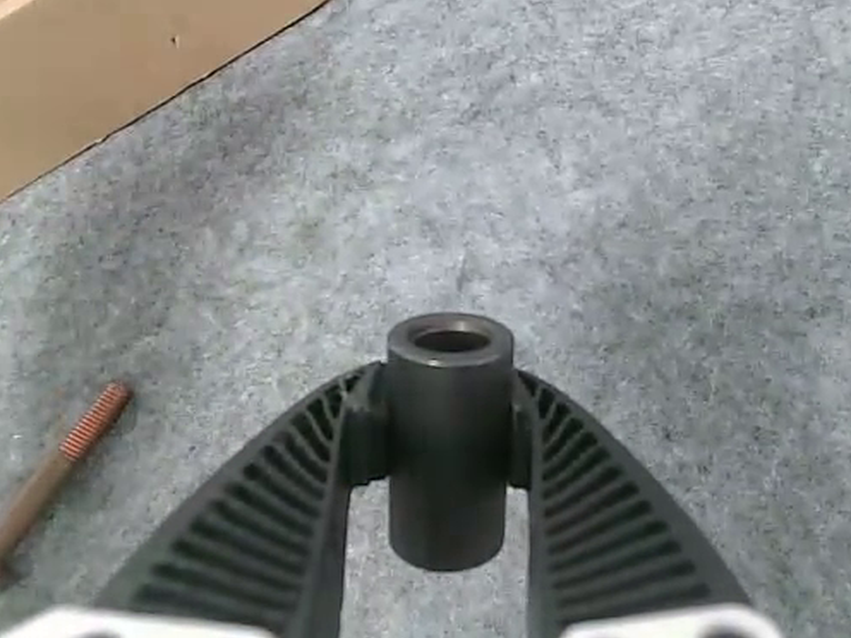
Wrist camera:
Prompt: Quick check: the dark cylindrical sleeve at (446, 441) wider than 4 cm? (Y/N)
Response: N.

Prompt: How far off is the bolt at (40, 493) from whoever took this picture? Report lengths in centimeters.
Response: Its depth is about 24.8 cm.

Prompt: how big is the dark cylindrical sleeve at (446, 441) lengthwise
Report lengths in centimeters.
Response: around 4.3 cm

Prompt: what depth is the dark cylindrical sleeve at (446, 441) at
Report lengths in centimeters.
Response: Roughly 12.0 cm from the viewpoint.

